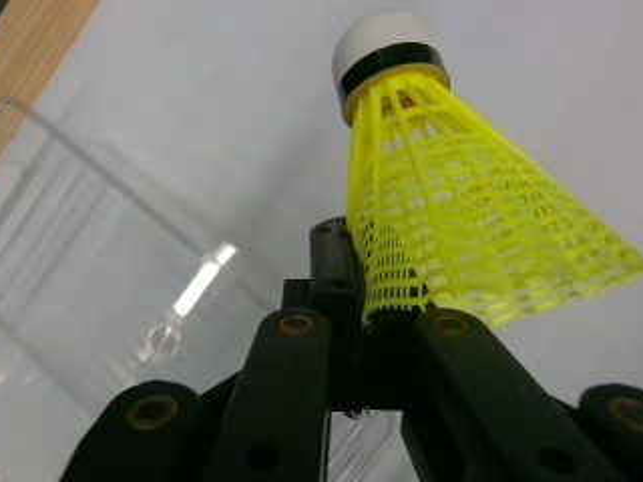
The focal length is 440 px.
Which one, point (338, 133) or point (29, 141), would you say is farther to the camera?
point (29, 141)

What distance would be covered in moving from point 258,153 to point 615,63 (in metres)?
0.205

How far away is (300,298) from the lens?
92 mm

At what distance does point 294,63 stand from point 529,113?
0.141 m

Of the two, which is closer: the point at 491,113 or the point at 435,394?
the point at 435,394

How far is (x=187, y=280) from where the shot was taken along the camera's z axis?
0.277 metres

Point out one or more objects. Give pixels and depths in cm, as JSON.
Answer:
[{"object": "shuttlecock", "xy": [465, 215], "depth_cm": 8.2}]

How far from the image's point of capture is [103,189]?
0.955 feet

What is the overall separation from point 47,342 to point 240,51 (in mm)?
236

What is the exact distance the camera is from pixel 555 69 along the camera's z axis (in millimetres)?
244

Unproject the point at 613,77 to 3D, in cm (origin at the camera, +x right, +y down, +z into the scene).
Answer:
(15.7, -8.8, 23.8)

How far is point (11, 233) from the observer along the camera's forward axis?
30.3cm

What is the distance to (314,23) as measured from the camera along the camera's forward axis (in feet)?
0.886

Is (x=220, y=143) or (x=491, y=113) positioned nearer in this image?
(x=491, y=113)

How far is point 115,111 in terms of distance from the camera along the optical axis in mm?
293

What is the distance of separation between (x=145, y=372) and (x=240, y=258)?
0.098 metres

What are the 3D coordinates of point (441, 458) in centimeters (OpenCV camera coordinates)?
(1.9, 3.4, 6.8)

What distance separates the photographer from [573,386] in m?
0.233
